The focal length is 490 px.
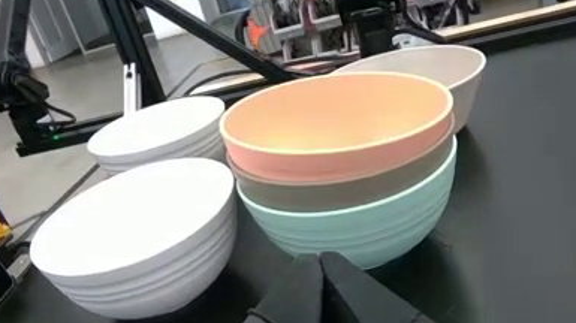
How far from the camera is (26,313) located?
0.40 meters

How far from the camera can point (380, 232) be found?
272 millimetres

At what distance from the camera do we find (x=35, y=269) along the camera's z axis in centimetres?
45.5

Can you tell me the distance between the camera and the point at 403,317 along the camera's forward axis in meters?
0.07

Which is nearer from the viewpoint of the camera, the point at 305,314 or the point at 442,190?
the point at 305,314

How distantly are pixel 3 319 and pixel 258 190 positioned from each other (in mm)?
273

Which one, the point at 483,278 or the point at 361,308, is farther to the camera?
the point at 483,278

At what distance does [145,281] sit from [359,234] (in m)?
0.13

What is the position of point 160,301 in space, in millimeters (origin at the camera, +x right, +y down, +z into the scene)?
(-82, 91, 306)

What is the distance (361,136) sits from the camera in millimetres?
375

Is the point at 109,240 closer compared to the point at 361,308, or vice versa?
the point at 361,308

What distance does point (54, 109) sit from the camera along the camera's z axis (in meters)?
0.83

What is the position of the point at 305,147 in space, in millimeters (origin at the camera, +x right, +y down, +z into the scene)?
(13, -10, 375)

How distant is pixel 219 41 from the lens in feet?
2.41

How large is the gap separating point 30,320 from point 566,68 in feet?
1.99

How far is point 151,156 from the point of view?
0.46m

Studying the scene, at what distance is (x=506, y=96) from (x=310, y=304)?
1.735 ft

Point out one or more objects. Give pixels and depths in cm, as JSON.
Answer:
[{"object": "olive bowl", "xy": [298, 193], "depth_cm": 26.9}, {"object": "mint bowl", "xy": [365, 226], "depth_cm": 26.8}, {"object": "salmon bowl", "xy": [335, 126], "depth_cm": 37.9}]
